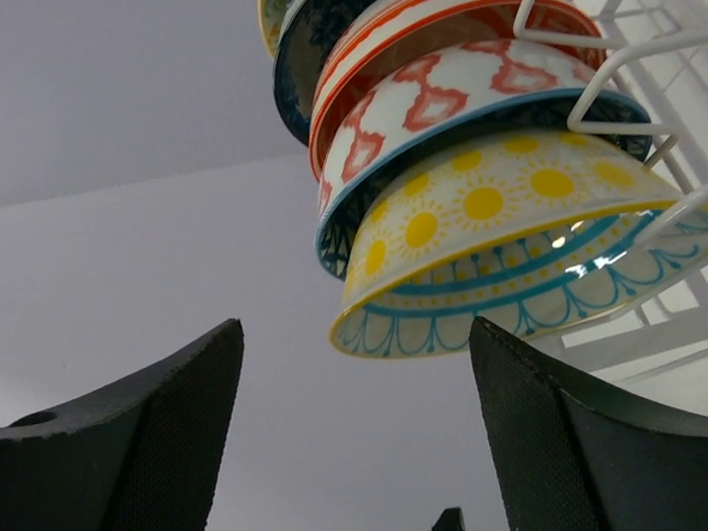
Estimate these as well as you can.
**Question:** what depth is the spot at pixel 474,529 at
(in inches) A rough figure will do. Return JSON.
**Answer:** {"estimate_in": 24}

**Question:** Please give distance of the spot at pixel 275,519 from the red-patterned bowl @ 448,91. (in inches) A rough figure will do. Return JSON.
**Answer:** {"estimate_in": 24}

**Question:** what is distance between the spot at pixel 85,55 and the spot at pixel 512,374
(in inches) A rough figure will do. Return JSON.
**Answer:** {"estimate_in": 25}

